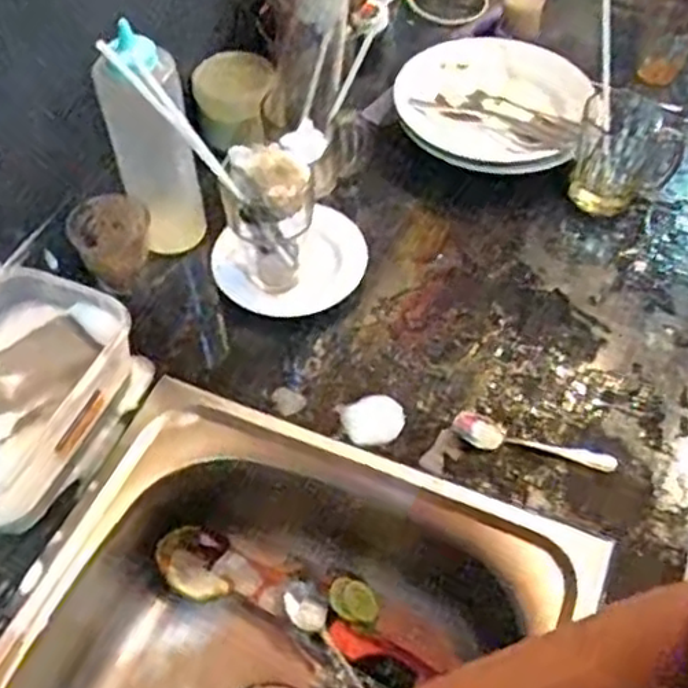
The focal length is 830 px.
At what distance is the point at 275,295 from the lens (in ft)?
2.582

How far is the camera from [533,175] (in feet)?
2.845

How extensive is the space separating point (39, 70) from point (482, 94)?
49.5 centimetres

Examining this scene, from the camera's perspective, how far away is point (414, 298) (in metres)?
0.799

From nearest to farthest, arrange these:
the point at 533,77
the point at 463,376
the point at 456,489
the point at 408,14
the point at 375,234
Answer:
1. the point at 456,489
2. the point at 463,376
3. the point at 375,234
4. the point at 533,77
5. the point at 408,14

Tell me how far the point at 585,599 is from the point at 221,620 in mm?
312

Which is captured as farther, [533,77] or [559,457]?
[533,77]

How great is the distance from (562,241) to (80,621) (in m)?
0.595

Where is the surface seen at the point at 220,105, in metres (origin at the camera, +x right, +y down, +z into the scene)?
(-0.133, -0.258, 0.885)

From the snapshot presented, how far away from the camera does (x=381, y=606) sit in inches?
29.46

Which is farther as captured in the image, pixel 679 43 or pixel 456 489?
pixel 679 43

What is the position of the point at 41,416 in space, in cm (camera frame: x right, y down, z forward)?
(-23.8, 5.7, 66.6)

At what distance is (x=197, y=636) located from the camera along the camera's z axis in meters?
0.736

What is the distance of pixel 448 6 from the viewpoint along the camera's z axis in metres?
1.097

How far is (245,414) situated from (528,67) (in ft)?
1.856

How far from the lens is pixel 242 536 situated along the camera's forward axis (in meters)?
0.769

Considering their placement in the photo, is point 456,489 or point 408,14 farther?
point 408,14

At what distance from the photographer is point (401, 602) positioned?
74.4cm

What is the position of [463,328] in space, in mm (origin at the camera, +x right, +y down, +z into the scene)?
(114, -15, 780)

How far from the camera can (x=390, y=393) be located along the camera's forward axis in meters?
0.732

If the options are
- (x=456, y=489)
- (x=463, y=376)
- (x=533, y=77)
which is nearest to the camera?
(x=456, y=489)

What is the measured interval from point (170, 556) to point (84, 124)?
0.393 meters

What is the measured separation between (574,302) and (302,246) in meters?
0.272
